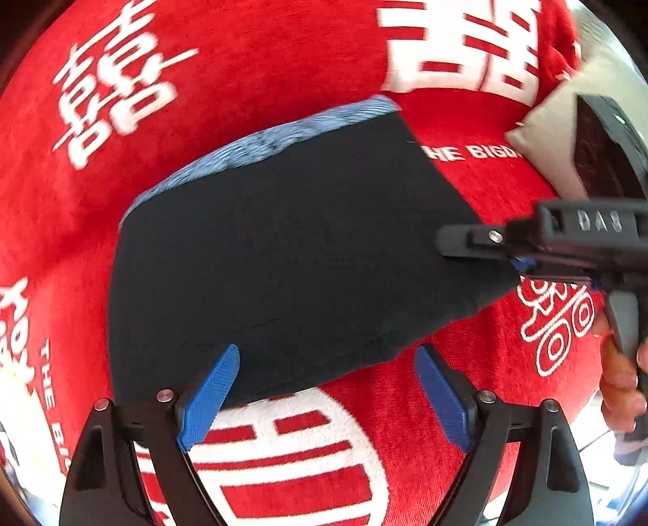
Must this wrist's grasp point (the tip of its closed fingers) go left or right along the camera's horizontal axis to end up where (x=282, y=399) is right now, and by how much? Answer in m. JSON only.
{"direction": "left", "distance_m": 0.032}

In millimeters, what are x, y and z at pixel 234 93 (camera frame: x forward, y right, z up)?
(182, -86, 174)

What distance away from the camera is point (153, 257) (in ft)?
0.540

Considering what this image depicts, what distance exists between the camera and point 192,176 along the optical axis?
0.637 feet

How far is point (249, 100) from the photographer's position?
0.195 m

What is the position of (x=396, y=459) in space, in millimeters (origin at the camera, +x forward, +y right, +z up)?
(157, 58, -150)

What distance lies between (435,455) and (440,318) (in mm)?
134

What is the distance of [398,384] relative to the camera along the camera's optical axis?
180 millimetres

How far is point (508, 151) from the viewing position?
29.4 cm

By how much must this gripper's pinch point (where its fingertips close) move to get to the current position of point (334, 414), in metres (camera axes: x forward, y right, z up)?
(0.042, 0.008, -0.073)

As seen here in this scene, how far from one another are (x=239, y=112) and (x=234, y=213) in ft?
0.409

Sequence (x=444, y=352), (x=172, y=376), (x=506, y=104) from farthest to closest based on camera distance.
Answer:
(x=506, y=104) > (x=444, y=352) > (x=172, y=376)

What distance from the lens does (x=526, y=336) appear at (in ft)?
0.621

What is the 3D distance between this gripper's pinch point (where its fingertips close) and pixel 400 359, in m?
0.091

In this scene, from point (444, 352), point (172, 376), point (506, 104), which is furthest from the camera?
point (506, 104)

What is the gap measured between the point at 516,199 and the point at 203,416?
1.252ft

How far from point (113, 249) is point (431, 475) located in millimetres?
452

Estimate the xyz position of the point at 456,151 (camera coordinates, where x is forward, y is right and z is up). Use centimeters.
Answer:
(27.9, 18.1, 16.8)

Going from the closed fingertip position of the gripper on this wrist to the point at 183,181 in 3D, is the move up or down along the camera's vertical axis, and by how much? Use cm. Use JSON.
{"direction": "up", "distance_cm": 12.2}

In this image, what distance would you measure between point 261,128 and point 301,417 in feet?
0.916

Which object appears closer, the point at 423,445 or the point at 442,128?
the point at 423,445

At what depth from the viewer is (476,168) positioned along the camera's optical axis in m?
0.268

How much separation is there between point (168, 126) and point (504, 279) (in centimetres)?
31.5

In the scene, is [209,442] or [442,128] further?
[442,128]

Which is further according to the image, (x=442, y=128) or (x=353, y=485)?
(x=442, y=128)

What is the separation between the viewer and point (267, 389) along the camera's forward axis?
0.125 m

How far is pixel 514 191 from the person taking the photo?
257 millimetres
